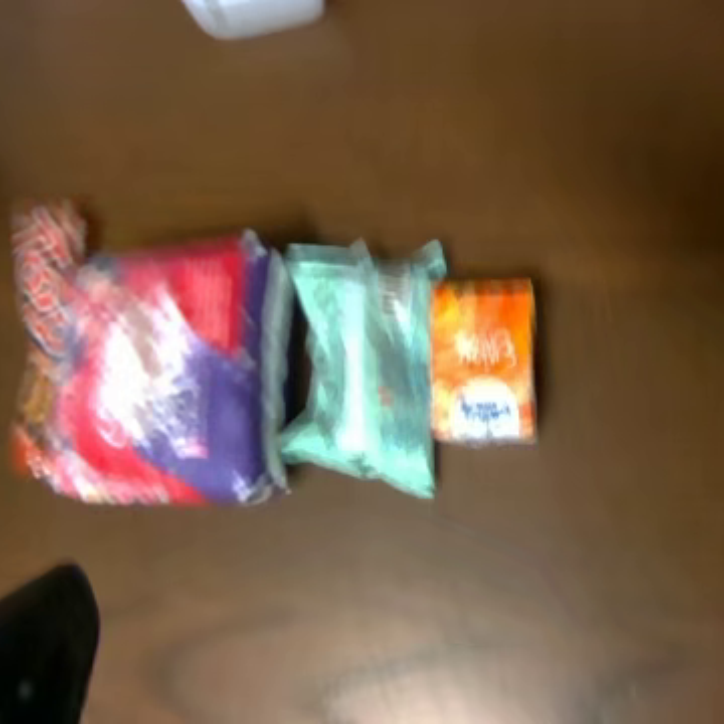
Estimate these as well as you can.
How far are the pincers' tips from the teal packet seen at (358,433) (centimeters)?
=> 22.9 cm.
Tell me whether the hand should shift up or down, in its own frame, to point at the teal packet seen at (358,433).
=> Down.
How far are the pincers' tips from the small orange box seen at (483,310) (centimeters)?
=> 23.8 cm.
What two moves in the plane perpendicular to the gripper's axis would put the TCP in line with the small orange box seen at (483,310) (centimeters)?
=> Right: 3.7 cm / down: 4.1 cm.
